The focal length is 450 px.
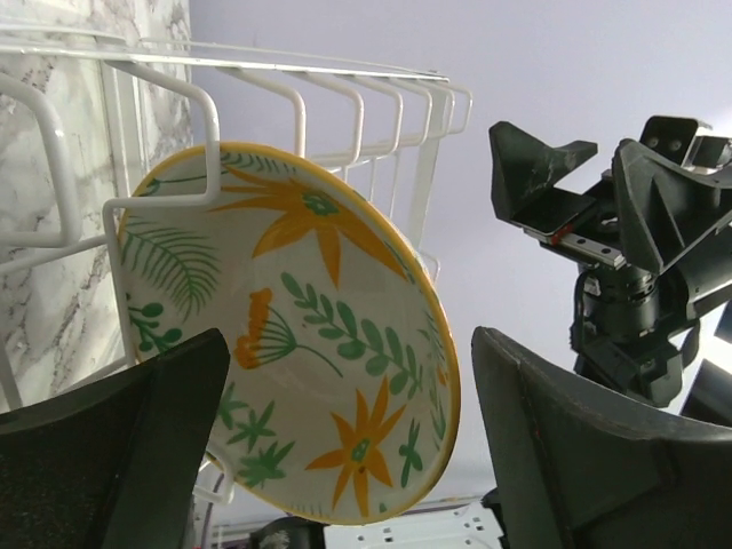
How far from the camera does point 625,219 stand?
0.827 feet

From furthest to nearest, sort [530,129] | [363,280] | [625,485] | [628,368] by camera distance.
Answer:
[530,129] → [628,368] → [363,280] → [625,485]

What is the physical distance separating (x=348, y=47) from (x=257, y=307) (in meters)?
0.515

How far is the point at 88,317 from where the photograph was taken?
0.715ft

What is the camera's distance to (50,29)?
17.0 centimetres

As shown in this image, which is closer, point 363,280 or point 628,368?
point 363,280

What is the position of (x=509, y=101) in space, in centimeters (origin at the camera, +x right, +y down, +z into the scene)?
(20.2, -26.0, 64.6)

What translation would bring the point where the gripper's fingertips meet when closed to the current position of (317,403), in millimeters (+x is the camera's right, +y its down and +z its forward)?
(-13, 28, 22)

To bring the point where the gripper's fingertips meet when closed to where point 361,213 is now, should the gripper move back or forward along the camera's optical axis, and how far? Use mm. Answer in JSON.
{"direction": "back", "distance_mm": 51}

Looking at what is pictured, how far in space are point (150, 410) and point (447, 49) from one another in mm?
634

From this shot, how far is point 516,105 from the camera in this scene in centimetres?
65.0

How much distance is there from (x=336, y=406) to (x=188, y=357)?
0.067 metres

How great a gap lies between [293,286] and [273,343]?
0.086 feet

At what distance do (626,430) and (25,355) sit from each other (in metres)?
0.188

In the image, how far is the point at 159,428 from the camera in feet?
0.329

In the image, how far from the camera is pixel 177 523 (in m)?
0.110

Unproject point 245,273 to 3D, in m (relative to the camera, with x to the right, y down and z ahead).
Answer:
(-0.047, -0.002, 0.168)

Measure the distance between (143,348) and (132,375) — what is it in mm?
69

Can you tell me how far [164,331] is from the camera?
162mm

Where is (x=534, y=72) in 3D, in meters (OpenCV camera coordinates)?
(0.236, -0.299, 0.639)

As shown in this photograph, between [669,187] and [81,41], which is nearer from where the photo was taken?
[81,41]

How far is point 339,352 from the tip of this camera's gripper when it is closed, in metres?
0.023

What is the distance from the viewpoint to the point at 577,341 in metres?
0.413

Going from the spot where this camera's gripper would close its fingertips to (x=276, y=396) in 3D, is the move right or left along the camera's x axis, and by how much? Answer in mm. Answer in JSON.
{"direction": "left", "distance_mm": 29}

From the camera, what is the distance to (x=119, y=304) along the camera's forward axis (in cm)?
14.8

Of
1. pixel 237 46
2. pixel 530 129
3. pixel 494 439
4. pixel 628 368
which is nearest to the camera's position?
pixel 494 439

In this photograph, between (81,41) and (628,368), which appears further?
(628,368)
